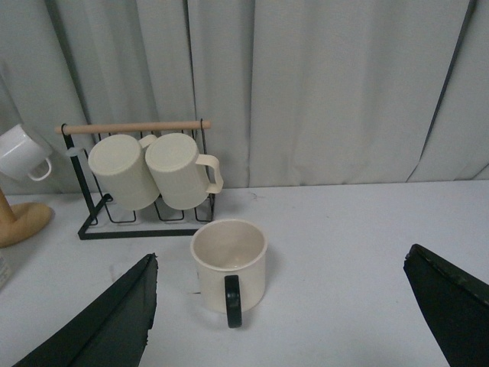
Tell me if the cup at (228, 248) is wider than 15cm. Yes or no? No
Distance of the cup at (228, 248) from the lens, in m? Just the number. 0.435
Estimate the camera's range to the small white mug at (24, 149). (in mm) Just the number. 480
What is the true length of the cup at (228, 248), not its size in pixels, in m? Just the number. 0.134
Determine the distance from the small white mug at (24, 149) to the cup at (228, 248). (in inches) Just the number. 14.2
